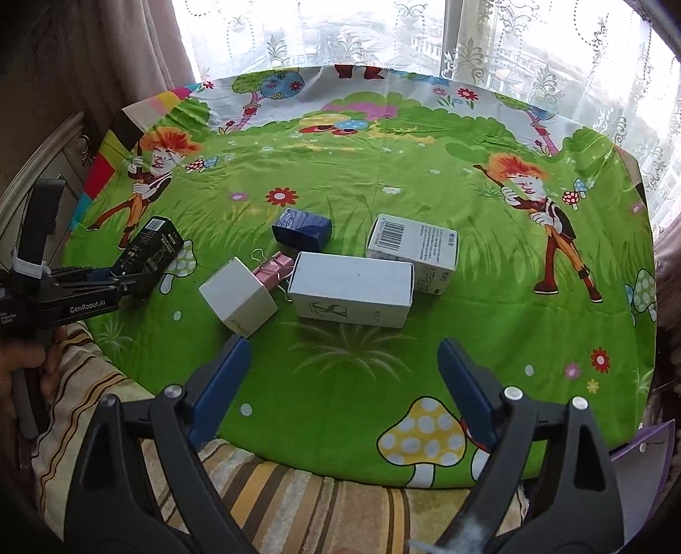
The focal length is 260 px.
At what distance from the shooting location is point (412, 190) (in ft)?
0.94

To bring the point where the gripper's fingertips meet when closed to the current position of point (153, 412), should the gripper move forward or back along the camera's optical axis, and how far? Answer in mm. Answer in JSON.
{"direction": "back", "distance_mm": 75}

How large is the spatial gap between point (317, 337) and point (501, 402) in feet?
0.50

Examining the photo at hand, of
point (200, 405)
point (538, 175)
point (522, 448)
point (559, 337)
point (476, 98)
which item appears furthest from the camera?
point (476, 98)

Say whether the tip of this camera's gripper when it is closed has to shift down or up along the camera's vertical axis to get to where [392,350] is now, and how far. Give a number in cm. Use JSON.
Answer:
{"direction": "down", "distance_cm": 2.8}

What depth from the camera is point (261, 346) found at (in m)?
0.19

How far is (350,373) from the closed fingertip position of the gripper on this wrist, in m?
0.07

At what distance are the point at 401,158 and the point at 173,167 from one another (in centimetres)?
38.1

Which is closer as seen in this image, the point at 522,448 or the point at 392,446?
the point at 522,448

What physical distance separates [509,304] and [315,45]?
1.983 ft

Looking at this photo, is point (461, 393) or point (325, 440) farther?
point (325, 440)

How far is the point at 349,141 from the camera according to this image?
358 mm

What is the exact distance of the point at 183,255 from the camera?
0.25m

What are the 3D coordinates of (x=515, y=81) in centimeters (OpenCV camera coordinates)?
(37.5, -40.2, 37.3)

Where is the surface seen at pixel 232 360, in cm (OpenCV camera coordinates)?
(-4.4, 3.7, 9.1)

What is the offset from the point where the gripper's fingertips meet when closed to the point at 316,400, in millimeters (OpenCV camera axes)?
(-22, 61, 41)

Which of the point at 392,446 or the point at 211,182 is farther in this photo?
the point at 211,182

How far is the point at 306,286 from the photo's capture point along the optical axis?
17.6 cm

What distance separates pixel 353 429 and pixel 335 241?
16.5cm

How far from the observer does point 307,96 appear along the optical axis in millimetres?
459

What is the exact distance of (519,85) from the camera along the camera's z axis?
0.38m

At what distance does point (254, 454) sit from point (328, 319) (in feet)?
0.40

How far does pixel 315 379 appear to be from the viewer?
17.9cm

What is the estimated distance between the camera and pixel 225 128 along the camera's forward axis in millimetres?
428

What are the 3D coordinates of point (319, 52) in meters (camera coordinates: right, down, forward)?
(-0.055, -0.470, 0.439)

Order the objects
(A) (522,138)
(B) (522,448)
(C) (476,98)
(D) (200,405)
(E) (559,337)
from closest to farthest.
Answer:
1. (B) (522,448)
2. (D) (200,405)
3. (E) (559,337)
4. (A) (522,138)
5. (C) (476,98)

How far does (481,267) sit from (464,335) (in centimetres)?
7.2
